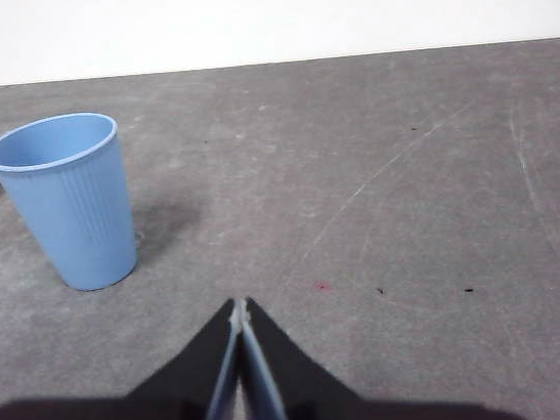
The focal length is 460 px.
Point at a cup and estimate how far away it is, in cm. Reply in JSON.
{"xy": [58, 165], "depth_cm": 24.9}
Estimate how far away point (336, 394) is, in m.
0.081
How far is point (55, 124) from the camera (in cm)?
30.7
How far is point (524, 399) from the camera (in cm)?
22.2
